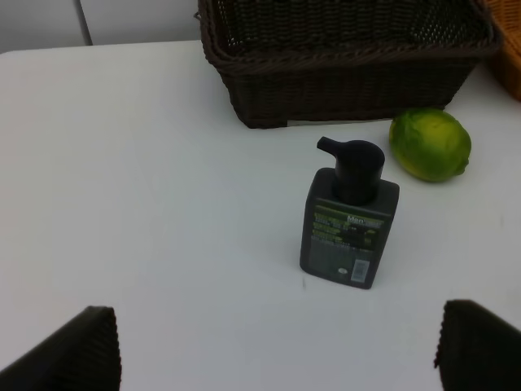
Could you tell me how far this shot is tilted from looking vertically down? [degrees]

40

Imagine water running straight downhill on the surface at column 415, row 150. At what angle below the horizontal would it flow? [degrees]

74

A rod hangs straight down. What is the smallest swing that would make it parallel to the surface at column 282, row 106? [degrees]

12

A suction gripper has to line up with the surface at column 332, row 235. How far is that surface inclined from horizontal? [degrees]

88

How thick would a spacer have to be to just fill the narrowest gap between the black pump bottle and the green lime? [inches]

4

